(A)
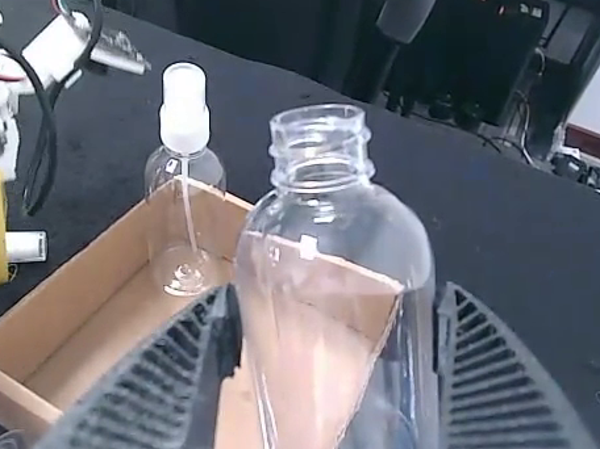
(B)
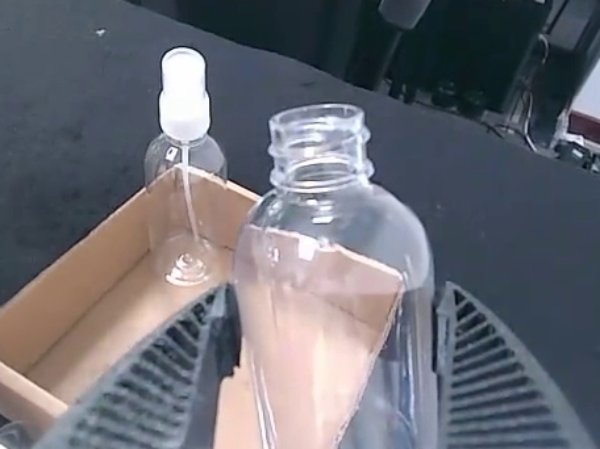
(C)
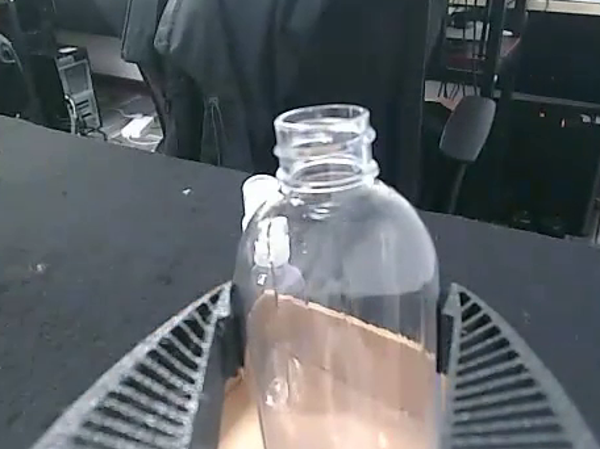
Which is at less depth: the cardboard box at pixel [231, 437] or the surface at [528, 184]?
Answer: The cardboard box at pixel [231, 437].
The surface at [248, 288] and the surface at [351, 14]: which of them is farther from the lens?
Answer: The surface at [351, 14].
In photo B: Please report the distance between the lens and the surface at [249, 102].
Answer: 43.8 cm.
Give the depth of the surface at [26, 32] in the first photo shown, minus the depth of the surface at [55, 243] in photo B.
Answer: 15.7 cm.
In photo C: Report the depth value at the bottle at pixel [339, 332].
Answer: 11.8 cm.
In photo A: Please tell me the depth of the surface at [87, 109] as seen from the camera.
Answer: 41.9 cm.
